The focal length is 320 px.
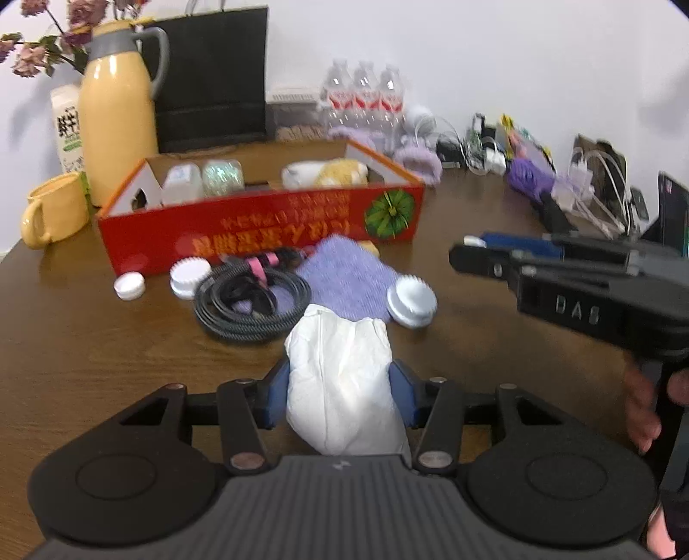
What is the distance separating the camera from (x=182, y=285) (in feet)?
0.815

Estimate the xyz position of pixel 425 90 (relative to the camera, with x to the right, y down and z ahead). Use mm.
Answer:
(211, -501, 689)

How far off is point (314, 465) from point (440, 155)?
81.3cm

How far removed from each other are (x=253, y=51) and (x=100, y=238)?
41.7 centimetres

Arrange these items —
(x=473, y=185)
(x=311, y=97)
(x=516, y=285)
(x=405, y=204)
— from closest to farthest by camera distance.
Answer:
(x=516, y=285)
(x=405, y=204)
(x=311, y=97)
(x=473, y=185)

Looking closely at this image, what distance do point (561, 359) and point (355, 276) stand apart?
19.8cm

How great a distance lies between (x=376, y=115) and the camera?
0.658 m

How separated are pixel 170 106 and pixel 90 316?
46.5cm

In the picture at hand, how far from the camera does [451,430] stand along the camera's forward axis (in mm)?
72

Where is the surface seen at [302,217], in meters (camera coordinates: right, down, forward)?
(-0.038, -0.066, 0.295)

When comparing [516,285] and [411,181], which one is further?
[411,181]

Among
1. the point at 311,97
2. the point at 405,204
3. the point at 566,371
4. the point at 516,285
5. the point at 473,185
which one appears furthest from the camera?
the point at 473,185

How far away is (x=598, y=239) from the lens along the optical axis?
163mm

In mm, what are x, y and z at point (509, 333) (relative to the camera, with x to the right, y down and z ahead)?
(144, 40, 249)

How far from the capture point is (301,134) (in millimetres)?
571

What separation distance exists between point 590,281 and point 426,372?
131mm

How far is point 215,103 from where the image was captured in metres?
0.502

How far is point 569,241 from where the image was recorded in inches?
6.48

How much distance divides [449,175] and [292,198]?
0.473 meters

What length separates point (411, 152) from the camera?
20.65 inches

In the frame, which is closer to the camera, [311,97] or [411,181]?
[411,181]

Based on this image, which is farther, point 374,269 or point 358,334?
point 374,269

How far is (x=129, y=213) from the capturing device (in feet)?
0.749
